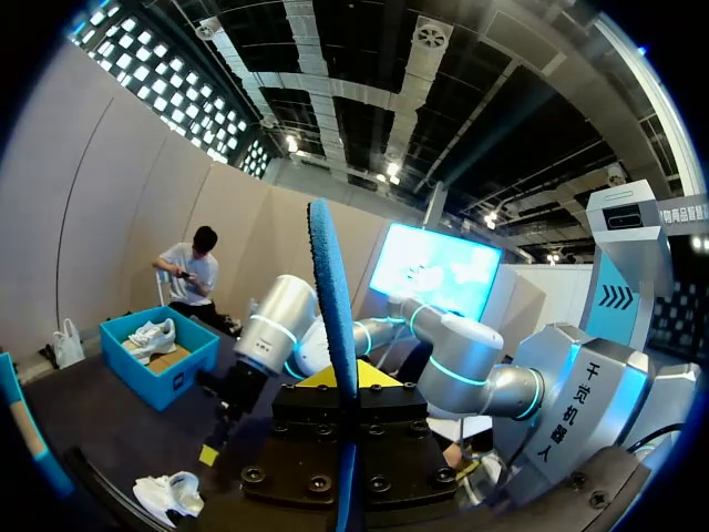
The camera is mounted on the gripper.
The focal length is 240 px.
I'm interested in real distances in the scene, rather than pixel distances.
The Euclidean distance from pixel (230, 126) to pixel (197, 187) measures 4.31 m.
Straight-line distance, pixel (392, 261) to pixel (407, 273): 0.19 m.
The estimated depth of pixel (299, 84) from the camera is 3.44 m.
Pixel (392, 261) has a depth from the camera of 2.10 m.
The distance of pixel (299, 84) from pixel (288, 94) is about 0.96 m.
